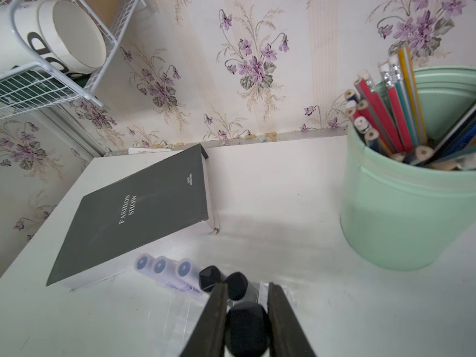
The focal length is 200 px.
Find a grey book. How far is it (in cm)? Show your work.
Pixel: (148, 211)
Edge pixels: (58, 254), (208, 186)
Size in the image = √((208 − 58)² + (254 − 186)²) = 165 px
Physical size ≈ 27.5 cm
Distance = focal length × physical size ÷ size in the image = 200 × 27.5 ÷ 165 = 33.3 cm
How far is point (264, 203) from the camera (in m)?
0.322
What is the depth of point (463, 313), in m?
0.187
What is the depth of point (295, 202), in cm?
30.7
